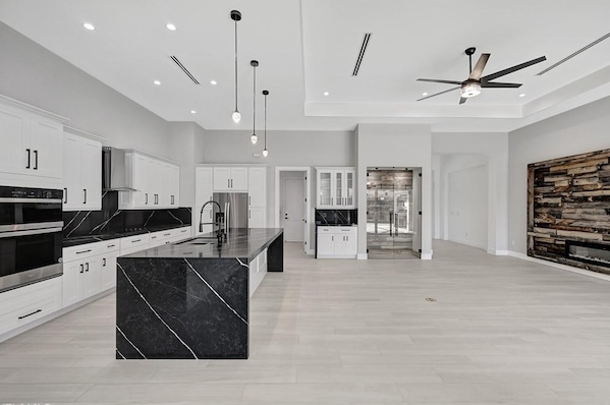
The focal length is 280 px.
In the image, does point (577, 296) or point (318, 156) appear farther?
point (318, 156)

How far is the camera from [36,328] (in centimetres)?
304

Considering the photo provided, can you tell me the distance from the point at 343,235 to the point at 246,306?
4806mm

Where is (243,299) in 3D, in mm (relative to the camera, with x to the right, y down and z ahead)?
(-512, 819, 2392)

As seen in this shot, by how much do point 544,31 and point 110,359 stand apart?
605cm

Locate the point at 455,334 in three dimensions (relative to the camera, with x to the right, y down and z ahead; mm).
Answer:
(1533, 1340, 2860)

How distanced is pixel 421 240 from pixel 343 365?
5321 mm

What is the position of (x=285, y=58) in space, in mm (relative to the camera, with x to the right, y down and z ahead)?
(-259, -1952, 3867)

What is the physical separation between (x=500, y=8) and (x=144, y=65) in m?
4.66

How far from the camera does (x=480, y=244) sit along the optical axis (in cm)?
870

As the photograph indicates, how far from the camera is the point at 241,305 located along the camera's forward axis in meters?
2.40

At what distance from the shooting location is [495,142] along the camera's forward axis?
24.4ft

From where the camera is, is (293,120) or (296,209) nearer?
(293,120)

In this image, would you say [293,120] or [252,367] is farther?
[293,120]

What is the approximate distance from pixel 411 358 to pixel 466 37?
13.2ft

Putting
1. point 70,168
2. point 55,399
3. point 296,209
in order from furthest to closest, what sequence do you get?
point 296,209, point 70,168, point 55,399

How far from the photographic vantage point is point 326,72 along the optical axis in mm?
4896

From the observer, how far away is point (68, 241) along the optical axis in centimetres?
353

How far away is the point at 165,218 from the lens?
6.73 meters

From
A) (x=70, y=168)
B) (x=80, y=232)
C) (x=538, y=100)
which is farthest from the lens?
(x=538, y=100)

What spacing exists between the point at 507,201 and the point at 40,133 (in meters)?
9.18

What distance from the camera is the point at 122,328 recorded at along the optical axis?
241 cm

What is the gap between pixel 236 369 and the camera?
2.25 meters
